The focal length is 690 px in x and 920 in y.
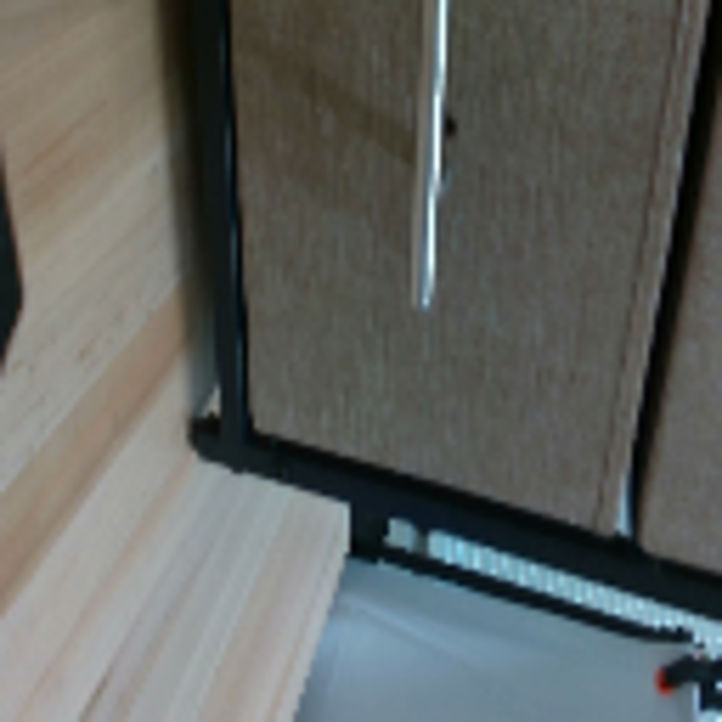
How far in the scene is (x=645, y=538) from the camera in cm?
32.7

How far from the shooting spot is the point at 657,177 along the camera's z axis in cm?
27.4

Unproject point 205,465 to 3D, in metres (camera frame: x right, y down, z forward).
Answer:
(-0.091, 0.046, 0.405)

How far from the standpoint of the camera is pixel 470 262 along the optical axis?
1.011 feet

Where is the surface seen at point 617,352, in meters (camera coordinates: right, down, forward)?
(0.110, -0.002, 0.302)

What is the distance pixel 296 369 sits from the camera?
354mm

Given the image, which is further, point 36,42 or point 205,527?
point 205,527

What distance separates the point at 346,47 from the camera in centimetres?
29.6

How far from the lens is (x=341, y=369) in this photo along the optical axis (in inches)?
13.63

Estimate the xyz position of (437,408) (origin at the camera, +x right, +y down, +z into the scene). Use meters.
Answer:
(0.036, 0.018, 0.337)

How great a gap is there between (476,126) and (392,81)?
38mm

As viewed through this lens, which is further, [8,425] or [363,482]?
[363,482]

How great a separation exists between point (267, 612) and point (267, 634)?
0.051 feet

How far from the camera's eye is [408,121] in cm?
29.7

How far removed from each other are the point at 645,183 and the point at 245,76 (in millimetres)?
173

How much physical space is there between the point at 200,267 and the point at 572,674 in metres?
0.627

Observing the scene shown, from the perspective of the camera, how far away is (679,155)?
26.8cm

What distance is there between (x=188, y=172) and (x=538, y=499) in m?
0.208

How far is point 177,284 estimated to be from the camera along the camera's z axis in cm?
34.6

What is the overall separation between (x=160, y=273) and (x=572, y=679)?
65.3cm

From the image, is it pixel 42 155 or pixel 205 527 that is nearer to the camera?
pixel 42 155
